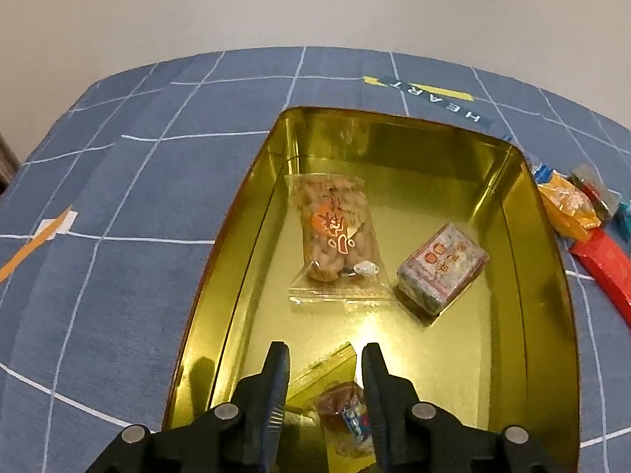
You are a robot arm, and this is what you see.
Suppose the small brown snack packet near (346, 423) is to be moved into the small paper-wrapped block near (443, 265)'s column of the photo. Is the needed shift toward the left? no
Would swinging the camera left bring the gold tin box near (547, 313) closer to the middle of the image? no
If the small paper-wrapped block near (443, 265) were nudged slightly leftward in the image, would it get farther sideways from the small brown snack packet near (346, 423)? no
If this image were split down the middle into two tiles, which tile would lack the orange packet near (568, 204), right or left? left
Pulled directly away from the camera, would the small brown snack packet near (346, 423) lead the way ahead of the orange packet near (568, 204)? no
